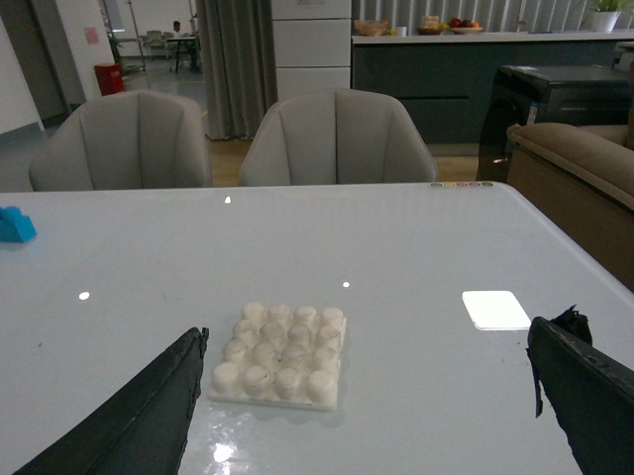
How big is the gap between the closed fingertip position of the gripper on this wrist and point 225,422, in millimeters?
319

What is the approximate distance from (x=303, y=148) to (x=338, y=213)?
29.2 cm

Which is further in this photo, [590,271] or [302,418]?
[590,271]

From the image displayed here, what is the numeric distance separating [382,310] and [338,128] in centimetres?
59.9

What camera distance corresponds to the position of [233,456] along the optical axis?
1.114ft

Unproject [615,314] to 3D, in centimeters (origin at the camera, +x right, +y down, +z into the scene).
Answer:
(37.8, 9.1, 49.5)

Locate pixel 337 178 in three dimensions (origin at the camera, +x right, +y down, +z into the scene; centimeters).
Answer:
(5.0, -16.2, 100.4)

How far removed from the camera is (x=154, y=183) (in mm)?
1037

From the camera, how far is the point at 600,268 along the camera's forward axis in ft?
1.905

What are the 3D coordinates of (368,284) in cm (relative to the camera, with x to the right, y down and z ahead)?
(7.1, 5.9, 55.7)

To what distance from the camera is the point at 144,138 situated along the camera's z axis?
1.017m

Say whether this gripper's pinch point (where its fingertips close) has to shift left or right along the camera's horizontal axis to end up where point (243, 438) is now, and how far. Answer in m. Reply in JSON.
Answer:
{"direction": "left", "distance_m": 0.075}

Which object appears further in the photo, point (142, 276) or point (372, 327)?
point (142, 276)

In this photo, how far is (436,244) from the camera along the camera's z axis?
647 millimetres

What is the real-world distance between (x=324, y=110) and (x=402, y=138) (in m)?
0.204

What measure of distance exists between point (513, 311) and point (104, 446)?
0.527 m

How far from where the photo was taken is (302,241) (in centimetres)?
66.2

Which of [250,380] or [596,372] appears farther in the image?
[250,380]

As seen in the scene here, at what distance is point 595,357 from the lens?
80 millimetres

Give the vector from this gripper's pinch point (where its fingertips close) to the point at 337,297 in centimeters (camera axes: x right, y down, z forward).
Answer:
(1.9, 5.1, 43.1)

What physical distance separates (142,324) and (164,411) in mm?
454

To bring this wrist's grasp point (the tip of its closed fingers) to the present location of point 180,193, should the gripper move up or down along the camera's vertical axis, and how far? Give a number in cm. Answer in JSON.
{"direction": "up", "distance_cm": 12.7}

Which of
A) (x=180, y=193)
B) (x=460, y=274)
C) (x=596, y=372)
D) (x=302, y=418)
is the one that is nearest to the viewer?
(x=596, y=372)

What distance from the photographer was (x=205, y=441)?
351 millimetres

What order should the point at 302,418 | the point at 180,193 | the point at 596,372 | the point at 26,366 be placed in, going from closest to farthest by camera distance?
1. the point at 596,372
2. the point at 302,418
3. the point at 26,366
4. the point at 180,193

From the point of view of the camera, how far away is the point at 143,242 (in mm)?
665

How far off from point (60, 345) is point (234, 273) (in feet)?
0.756
